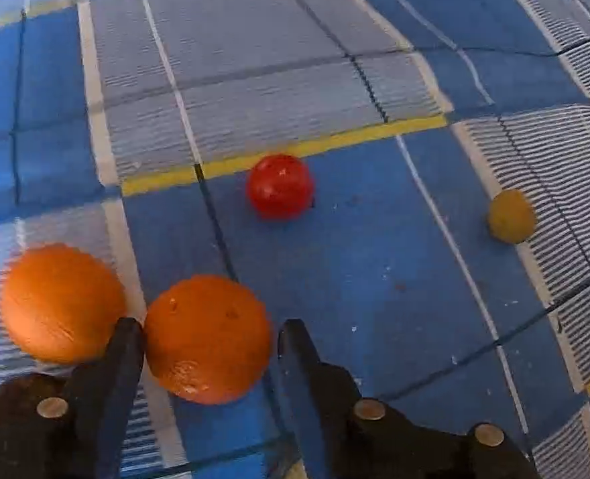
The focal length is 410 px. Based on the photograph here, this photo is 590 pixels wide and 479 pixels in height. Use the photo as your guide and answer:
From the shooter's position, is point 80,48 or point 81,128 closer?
point 81,128

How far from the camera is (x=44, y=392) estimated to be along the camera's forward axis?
0.098 m

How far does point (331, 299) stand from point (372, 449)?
0.265 feet

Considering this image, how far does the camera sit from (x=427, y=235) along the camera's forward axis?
0.557 feet

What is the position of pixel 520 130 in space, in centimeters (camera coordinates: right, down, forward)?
(13.6, -6.0, 21.0)

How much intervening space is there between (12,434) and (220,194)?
119 mm

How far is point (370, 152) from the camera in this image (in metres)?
0.182

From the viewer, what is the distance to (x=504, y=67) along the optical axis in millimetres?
234

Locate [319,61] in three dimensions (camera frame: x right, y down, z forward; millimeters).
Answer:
(16, -91, 200)

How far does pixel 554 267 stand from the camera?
6.92 inches

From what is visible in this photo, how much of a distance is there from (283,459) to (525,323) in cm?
11.8

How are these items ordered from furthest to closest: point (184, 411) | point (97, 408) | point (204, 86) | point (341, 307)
point (204, 86)
point (341, 307)
point (184, 411)
point (97, 408)

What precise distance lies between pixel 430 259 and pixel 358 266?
33 millimetres

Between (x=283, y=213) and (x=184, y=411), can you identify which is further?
(x=283, y=213)

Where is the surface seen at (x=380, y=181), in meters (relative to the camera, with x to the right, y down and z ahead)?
(0.038, -0.025, 0.176)

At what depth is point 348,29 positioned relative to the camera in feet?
0.711

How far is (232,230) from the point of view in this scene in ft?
0.509

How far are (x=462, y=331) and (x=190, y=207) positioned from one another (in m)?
0.120

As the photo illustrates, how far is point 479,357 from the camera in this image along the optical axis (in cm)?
15.1

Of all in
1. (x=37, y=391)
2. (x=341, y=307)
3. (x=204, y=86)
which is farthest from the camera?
(x=204, y=86)

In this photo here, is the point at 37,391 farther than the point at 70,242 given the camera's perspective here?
No

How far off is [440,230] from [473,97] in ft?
0.311

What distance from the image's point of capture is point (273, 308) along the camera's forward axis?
0.479 feet
